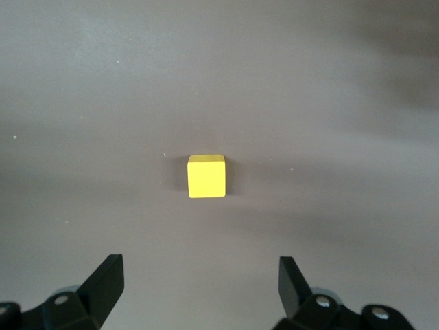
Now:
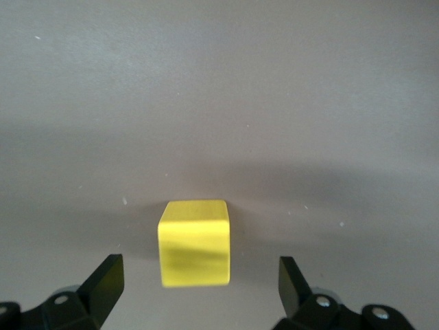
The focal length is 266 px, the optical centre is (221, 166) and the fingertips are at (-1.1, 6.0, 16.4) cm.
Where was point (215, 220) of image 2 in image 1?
[217, 161]
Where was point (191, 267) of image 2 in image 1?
[204, 185]
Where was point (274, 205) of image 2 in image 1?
[251, 158]
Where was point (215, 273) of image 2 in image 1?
[217, 189]
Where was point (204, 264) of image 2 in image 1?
[211, 184]
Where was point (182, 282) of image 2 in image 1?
[200, 194]
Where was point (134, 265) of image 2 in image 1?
[169, 195]
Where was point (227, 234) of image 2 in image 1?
[224, 169]
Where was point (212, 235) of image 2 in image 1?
[216, 169]
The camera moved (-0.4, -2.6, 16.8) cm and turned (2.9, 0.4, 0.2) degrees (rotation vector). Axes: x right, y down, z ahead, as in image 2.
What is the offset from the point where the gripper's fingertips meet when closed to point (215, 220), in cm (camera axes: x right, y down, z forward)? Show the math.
Match in image 1: (217, 161)
Lens distortion: small
With the camera's turn undone = (217, 161) rotated by (-2.9, -0.4, -0.2) degrees = (215, 174)
Parallax in y = 174 - 220 = -46 px
Pixels from centre = 174 - 166 = 8 px
Depth = (focal length * move down - pixels from centre * move ahead) / parallax = (266 * (-2.6) - 8 * 16.8) / (-46) = (-691.6 - 134.4) / (-46) = -826 / (-46) = 18.0 cm
Right of the camera = (x - centre x) * depth / focal length = (215 - 221) * 18.0 / 266 = -0.4 cm
Down from the camera = (y - centre y) * depth / focal length = (220 - 166) * 18.0 / 266 = 3.7 cm
Offset = (right, down, depth) - fingertips = (-0.4, 3.7, 18.0) - (-1.1, 6.0, 16.4) = (0.7, -2.3, 1.6) cm
Between the fingers? no
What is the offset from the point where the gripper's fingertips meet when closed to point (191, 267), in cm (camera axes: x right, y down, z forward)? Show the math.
Match in image 1: (204, 185)
Lens distortion: small
With the camera's turn undone = (204, 185) rotated by (-2.9, -0.4, -0.2) degrees = (202, 199)
Parallax in y = 199 - 267 = -68 px
Pixels from centre = 199 - 166 = 33 px
Depth = (focal length * move down - pixels from centre * move ahead) / parallax = (266 * (-2.6) - 33 * 16.8) / (-68) = (-691.6 - 554.4) / (-68) = -1246 / (-68) = 18.3 cm
Right of the camera = (x - centre x) * depth / focal length = (191 - 221) * 18.3 / 266 = -2.1 cm
Down from the camera = (y - centre y) * depth / focal length = (267 - 166) * 18.3 / 266 = 6.9 cm
Offset = (right, down, depth) - fingertips = (-2.1, 6.9, 18.3) - (-1.1, 6.0, 16.4) = (-1.0, 0.9, 1.9) cm
Between the fingers? no
